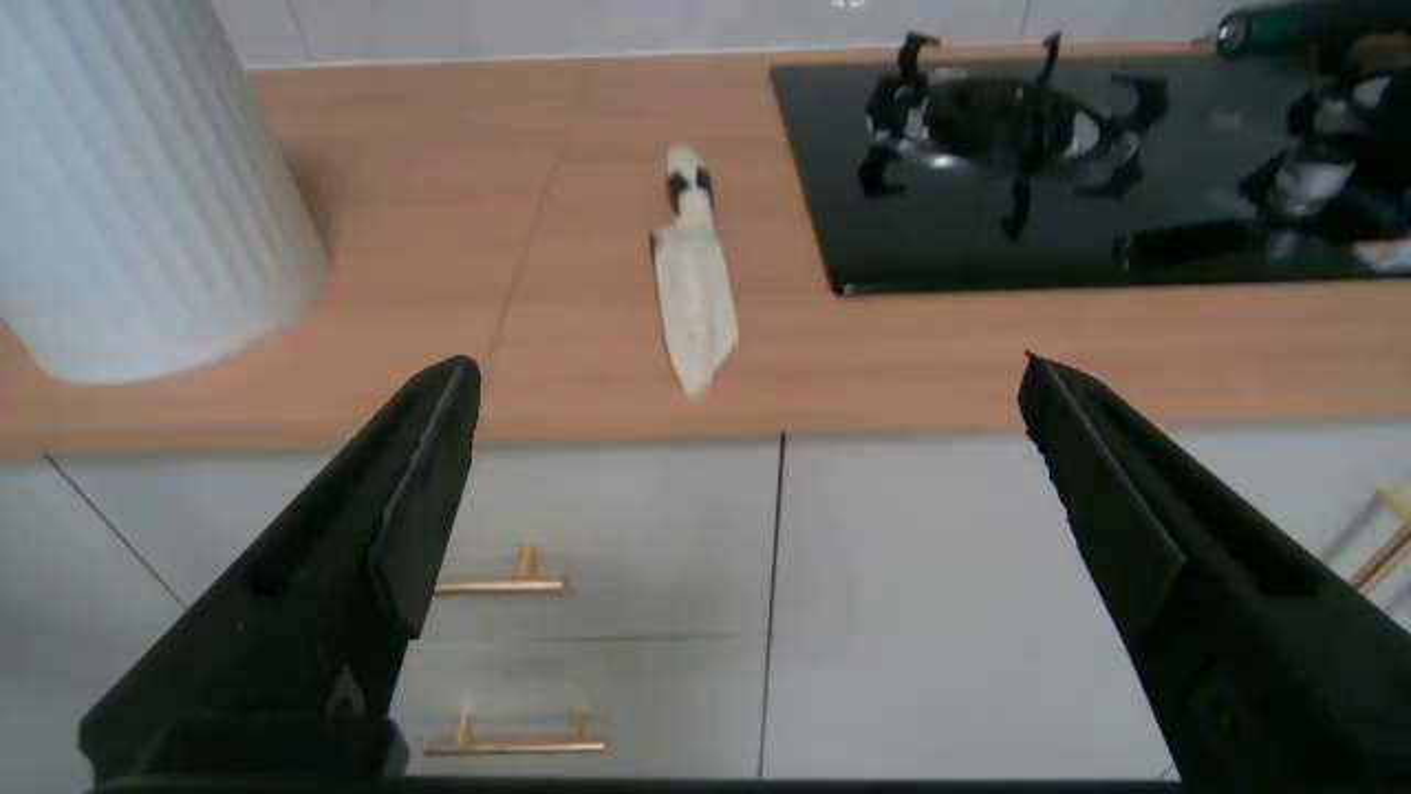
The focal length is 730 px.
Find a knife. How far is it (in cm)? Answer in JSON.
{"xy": [688, 263], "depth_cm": 43.1}
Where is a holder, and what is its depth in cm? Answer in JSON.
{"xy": [133, 199], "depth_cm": 32.7}
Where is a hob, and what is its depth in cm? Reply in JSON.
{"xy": [1037, 133], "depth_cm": 55.9}
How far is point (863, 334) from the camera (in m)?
0.398
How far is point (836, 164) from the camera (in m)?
0.549
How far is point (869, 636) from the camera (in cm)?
54.3
